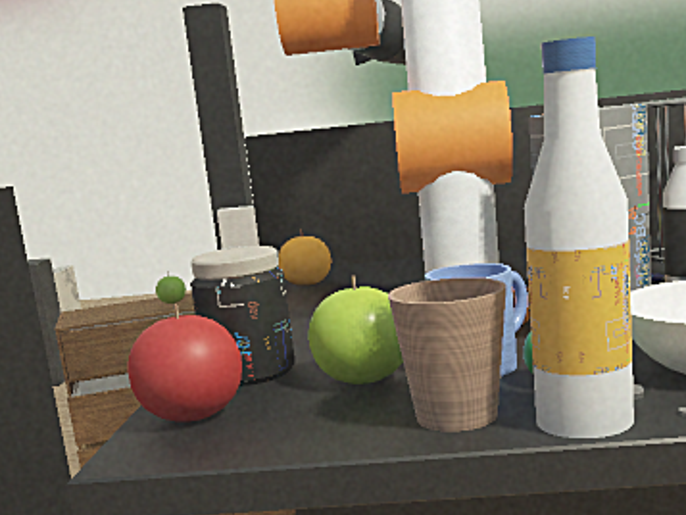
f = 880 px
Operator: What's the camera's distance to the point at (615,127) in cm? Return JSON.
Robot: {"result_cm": 71.3}
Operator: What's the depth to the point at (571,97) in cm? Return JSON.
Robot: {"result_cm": 50.5}
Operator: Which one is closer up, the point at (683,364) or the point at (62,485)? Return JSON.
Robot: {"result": "point at (683,364)"}
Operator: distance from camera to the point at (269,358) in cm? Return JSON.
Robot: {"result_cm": 70.7}
